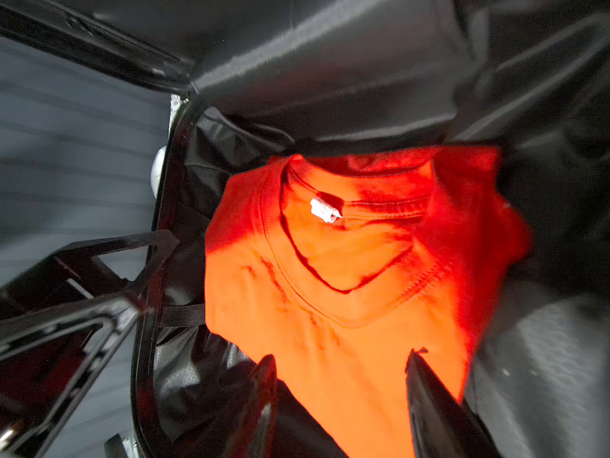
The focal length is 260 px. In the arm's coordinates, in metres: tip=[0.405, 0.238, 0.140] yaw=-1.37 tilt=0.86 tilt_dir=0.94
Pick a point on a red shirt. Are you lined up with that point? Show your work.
Red shirt: pixel (380, 283)
Going straight down, the gripper lands at: (400, 336)
Gap right in the picture ≈ -0.012 m
Gap up in the picture ≈ 0.025 m
Picture right, in the arm's axes = (cos(yaw), sin(yaw)) = (cos(-1.37), sin(-1.37)) = (0.199, -0.980)
Picture up, in the arm's axes = (-sin(yaw), cos(yaw)) = (0.980, 0.199)
Move = gap right · picture right + gap up · picture up = -0.012 · (0.199, -0.980) + 0.025 · (0.980, 0.199) = (0.022, 0.017) m
Goal = tip + move = (0.405, 0.238) + (0.022, 0.017) = (0.427, 0.255) m
Length of the move = √(0.022² + 0.017²) = 0.028 m
Lined up (within 0.02 m)? 0.028 ≥ 0.02, so no
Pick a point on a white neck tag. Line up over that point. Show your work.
White neck tag: pixel (321, 208)
Going straight down, the gripper lands at: (400, 336)
Gap right in the picture ≈ -0.074 m
Gap up in the picture ≈ 0.074 m
Picture right, in the arm's axes = (cos(yaw), sin(yaw)) = (cos(-1.37), sin(-1.37)) = (0.199, -0.980)
Picture up, in the arm's axes = (-sin(yaw), cos(yaw)) = (0.980, 0.199)
Move = gap right · picture right + gap up · picture up = -0.074 · (0.199, -0.980) + 0.074 · (0.980, 0.199) = (0.058, 0.087) m
Goal = tip + move = (0.405, 0.238) + (0.058, 0.087) = (0.463, 0.325) m
Length of the move = √(0.058² + 0.087²) = 0.105 m
Lined up before moving (within 0.02 m)? 0.105 ≥ 0.02, so no
